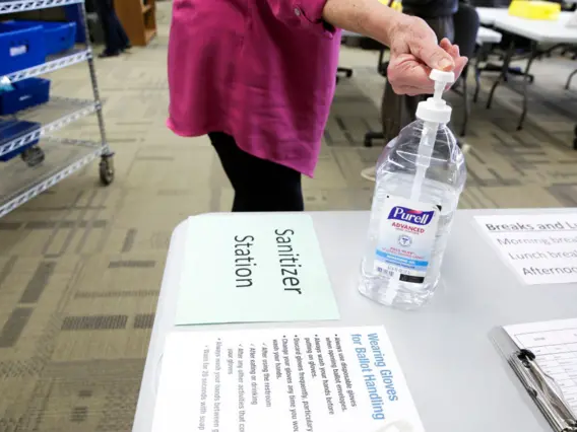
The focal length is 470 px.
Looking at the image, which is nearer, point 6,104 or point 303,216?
point 303,216

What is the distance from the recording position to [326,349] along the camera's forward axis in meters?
0.55

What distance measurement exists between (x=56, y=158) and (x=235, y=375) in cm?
242

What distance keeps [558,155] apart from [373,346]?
2.97 metres

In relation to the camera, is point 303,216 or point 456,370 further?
point 303,216

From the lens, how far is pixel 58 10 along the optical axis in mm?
3538

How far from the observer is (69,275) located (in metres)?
1.79

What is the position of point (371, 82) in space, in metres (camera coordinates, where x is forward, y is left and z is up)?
(4.22, -0.74, 1.19)

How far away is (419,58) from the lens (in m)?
0.58

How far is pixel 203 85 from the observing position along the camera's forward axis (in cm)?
93

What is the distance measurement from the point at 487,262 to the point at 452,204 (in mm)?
152

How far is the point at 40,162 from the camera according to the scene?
2.50 m

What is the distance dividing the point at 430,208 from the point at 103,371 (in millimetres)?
1210

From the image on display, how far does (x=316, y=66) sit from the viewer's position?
91cm

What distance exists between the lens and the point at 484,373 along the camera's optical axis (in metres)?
0.53

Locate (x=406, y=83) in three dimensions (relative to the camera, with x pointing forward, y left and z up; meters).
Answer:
(0.59, -0.15, 0.16)

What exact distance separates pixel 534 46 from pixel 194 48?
3077 mm

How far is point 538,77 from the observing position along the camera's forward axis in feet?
15.7

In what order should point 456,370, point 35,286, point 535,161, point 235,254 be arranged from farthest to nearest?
point 535,161
point 35,286
point 235,254
point 456,370

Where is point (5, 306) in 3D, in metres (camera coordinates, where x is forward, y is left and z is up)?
(1.64, 0.97, -0.31)

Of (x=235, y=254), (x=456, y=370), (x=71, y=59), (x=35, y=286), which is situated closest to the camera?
(x=456, y=370)

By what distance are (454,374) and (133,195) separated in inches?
81.6
